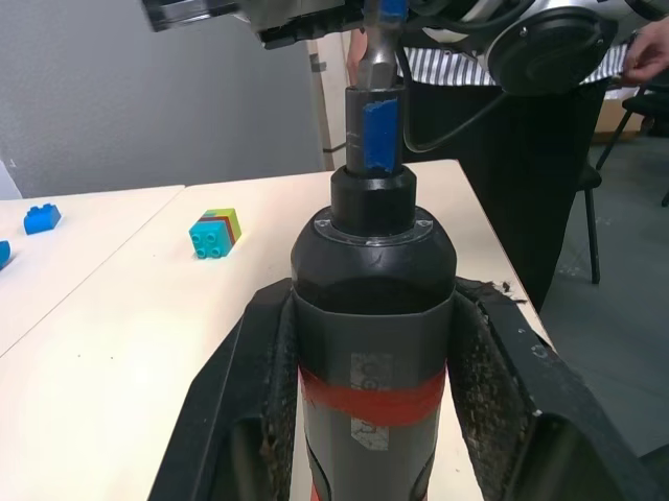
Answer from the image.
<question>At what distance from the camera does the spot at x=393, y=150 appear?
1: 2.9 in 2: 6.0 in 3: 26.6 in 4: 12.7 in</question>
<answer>1</answer>
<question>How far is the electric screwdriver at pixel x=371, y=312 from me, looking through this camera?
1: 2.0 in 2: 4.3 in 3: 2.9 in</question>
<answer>3</answer>
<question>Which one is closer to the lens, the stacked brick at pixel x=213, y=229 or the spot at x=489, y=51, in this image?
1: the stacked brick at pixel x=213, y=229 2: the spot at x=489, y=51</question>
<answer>2</answer>
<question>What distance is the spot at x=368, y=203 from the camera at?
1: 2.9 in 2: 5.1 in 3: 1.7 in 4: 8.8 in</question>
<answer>1</answer>
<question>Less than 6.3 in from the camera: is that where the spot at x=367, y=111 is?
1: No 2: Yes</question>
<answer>2</answer>
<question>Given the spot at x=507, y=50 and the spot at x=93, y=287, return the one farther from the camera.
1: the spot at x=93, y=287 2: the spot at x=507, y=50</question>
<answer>1</answer>
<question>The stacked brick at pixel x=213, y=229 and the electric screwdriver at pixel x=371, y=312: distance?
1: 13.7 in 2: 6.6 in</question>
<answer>1</answer>
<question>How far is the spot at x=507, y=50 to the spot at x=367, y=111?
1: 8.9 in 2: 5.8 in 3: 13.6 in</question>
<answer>1</answer>
